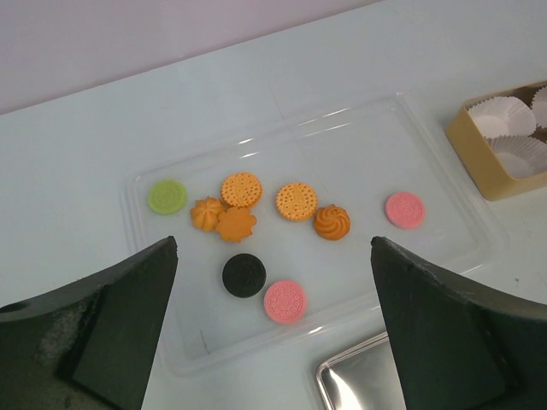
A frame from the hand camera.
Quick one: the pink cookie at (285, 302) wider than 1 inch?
yes

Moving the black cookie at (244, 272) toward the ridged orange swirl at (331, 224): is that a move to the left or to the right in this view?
right

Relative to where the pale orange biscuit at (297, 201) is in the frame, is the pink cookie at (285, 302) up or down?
down

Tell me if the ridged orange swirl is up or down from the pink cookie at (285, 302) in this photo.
up

